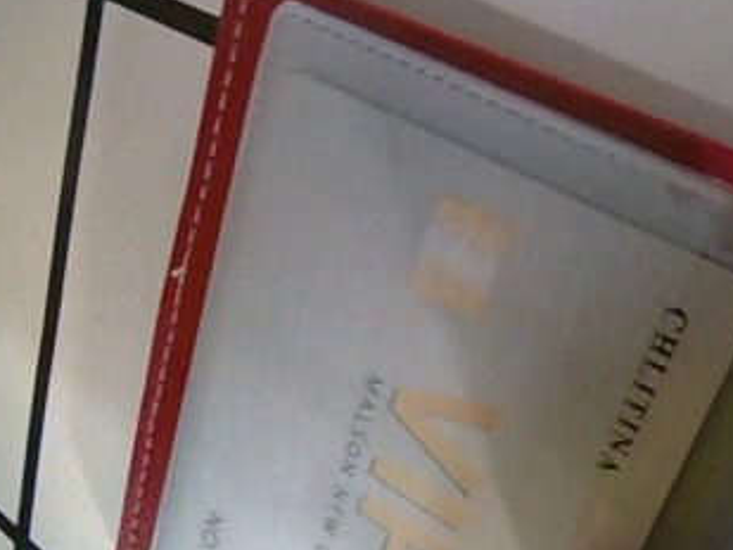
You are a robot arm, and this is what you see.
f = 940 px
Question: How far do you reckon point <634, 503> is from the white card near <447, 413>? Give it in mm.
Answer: 20 mm

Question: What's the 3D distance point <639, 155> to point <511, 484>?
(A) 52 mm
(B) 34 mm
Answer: B

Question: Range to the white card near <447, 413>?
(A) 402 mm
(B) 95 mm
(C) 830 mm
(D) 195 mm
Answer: B

